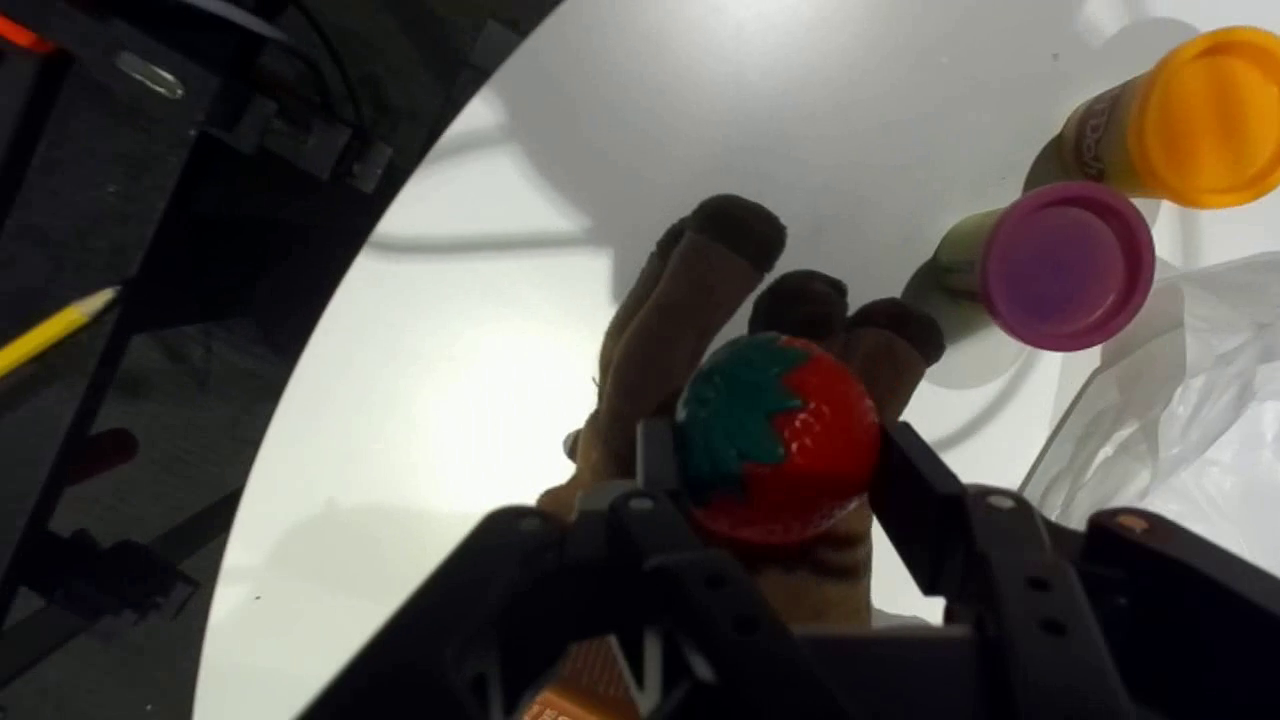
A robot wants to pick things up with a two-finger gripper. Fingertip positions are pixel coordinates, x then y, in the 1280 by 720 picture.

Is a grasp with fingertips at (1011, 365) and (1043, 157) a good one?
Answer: Yes

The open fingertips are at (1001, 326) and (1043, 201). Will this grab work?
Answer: No

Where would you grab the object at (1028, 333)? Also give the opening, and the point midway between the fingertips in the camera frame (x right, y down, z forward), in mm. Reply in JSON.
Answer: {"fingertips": [[1000, 368], [1041, 154]], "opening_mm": 72, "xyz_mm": [127, -34, 248]}

